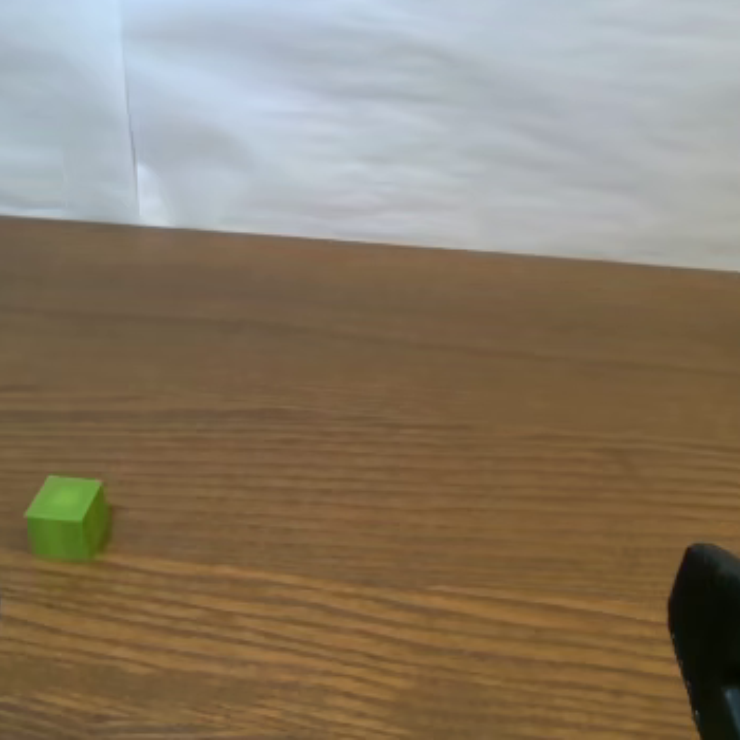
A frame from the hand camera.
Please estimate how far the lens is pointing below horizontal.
About 33°
